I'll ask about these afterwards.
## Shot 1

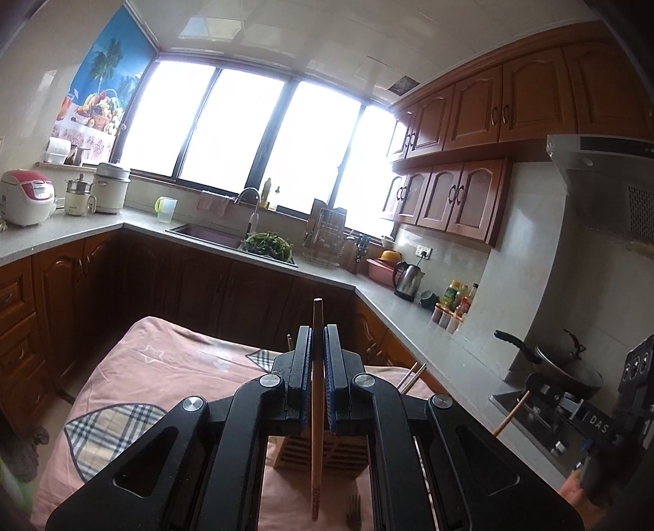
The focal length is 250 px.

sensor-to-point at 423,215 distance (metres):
1.41
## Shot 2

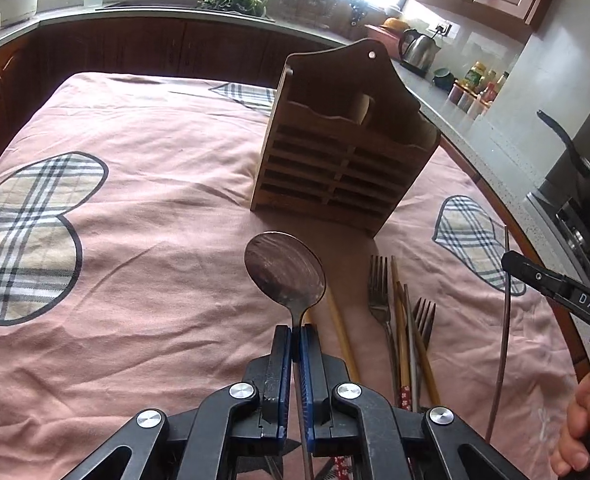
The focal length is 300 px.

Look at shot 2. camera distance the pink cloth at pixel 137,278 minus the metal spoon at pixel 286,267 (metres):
0.06
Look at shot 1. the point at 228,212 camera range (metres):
1.72
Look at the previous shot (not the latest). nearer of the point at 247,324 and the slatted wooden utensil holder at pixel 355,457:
slatted wooden utensil holder at pixel 355,457
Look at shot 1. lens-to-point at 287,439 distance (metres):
0.28
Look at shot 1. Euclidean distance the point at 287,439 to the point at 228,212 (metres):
1.68
